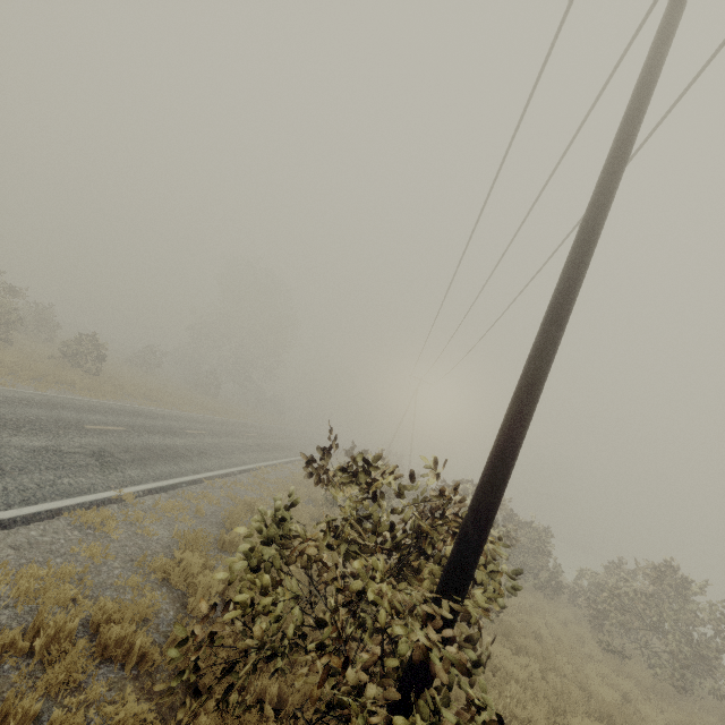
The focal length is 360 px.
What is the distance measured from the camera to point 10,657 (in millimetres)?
3812

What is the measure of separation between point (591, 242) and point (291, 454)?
23252 mm

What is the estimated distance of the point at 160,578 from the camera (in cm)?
605

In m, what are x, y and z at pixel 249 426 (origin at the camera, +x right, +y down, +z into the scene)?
(-9.21, 5.23, 29.62)

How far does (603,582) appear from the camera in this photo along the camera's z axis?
15617 mm

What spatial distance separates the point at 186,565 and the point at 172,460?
254 inches

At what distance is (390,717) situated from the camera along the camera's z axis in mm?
2822

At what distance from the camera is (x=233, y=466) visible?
590 inches

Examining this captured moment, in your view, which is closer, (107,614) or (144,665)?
(144,665)

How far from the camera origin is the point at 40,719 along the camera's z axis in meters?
3.38

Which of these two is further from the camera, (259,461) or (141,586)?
(259,461)

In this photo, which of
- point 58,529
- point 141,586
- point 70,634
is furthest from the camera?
point 58,529

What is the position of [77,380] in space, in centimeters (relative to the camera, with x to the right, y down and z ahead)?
(-1416, 87, 1802)

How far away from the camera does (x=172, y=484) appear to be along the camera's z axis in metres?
10.2

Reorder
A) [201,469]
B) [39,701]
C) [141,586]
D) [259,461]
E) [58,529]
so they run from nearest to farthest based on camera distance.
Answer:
[39,701], [141,586], [58,529], [201,469], [259,461]

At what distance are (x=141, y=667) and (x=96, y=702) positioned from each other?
0.61m

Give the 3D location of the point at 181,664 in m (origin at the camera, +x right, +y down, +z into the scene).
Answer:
(-2.34, 3.91, 4.69)

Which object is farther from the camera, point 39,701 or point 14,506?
point 14,506

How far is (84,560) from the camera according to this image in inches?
227

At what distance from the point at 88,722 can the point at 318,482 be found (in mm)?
3167

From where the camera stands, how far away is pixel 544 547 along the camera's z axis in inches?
622

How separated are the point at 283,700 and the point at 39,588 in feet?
11.8
